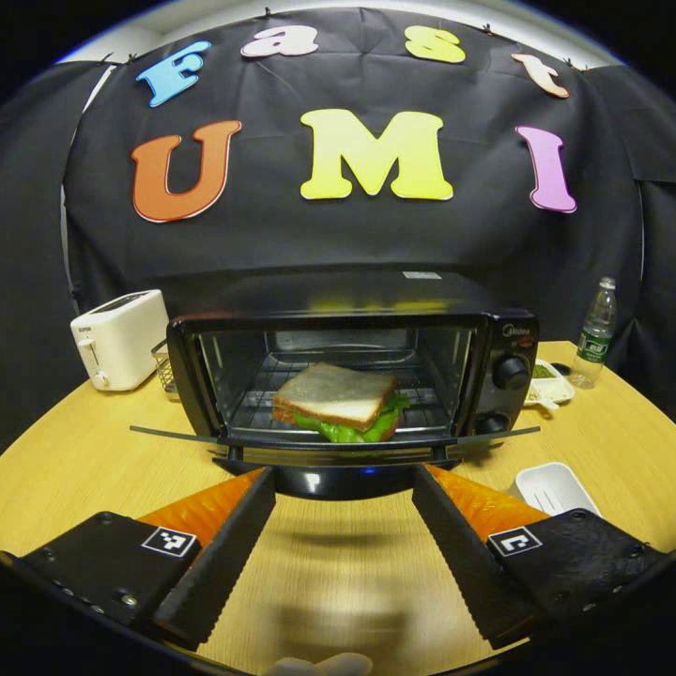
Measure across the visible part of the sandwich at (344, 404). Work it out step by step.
Real size ≈ 12.7 cm
Edges: (275, 393), (401, 414)
Apparent size = √((401 − 275)² + (414 − 393)²) = 128 px
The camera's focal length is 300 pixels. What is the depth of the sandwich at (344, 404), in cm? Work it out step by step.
Depth = focal length × real size ÷ apparent size = 300 × 12.7 ÷ 128 = 29.8 cm
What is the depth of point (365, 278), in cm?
36.5
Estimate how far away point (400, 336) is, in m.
0.447
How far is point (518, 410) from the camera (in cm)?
25.9
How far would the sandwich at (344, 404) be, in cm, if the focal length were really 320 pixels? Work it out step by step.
Depth = focal length × real size ÷ apparent size = 320 × 12.7 ÷ 128 = 31.8 cm
